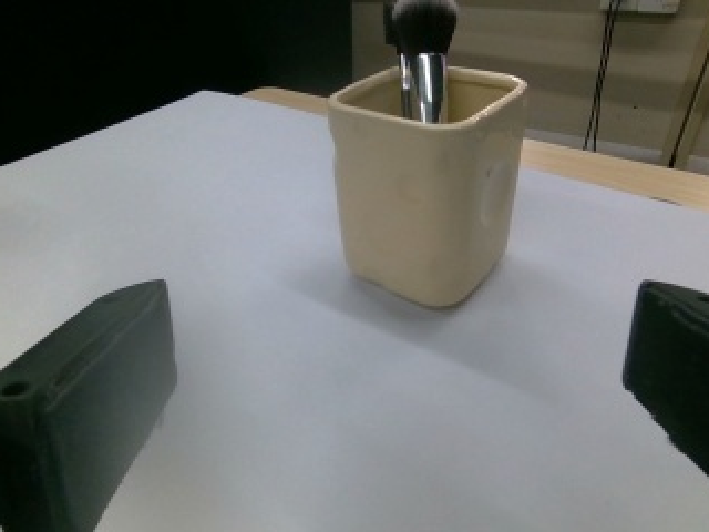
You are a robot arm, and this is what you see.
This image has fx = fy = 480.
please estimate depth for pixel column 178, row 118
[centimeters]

55.3cm or so.

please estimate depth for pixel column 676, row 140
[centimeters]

127.7cm or so.

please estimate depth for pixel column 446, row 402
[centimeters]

22.1cm or so.

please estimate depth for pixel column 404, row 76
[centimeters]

26.8cm or so.

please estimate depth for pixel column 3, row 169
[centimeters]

47.8cm or so.

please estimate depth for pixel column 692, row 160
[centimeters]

128.5cm or so.

